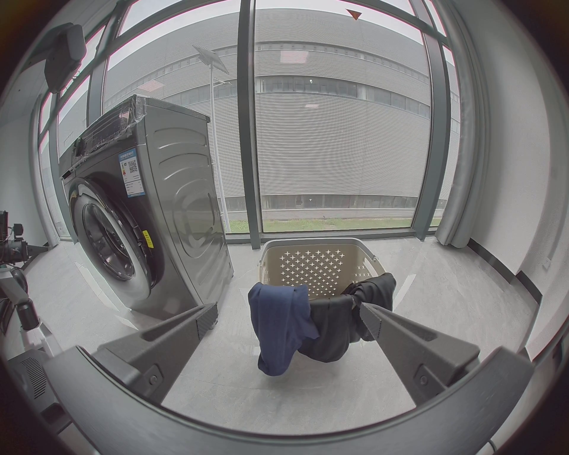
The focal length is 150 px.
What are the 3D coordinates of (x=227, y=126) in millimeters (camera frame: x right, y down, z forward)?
(-375, -656, 855)

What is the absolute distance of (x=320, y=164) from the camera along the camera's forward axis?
102.1 cm

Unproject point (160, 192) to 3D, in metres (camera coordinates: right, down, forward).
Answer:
(-0.316, -0.089, 0.319)

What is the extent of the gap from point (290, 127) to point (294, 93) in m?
0.23

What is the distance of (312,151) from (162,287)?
3.598 feet

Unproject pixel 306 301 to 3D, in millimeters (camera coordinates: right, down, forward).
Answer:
(50, 174, 340)

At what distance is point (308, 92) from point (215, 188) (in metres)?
0.85

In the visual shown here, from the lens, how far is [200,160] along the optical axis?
51.4cm

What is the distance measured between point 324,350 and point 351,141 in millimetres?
1183

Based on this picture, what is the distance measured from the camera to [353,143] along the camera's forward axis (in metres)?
0.95

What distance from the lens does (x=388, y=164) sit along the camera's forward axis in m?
1.02

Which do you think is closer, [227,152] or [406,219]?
[227,152]

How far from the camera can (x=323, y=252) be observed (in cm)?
59.5

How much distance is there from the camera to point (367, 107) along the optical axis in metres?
0.83

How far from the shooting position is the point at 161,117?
280mm

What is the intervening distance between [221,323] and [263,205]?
0.82 meters

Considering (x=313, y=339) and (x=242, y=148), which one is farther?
(x=242, y=148)

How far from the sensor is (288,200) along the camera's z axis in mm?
1137

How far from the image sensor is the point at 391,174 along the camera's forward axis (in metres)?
1.06

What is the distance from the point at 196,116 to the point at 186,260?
0.51 m

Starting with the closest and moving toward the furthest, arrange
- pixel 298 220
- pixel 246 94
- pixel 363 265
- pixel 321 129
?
pixel 363 265
pixel 246 94
pixel 321 129
pixel 298 220

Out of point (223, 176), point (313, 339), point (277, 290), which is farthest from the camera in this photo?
point (223, 176)
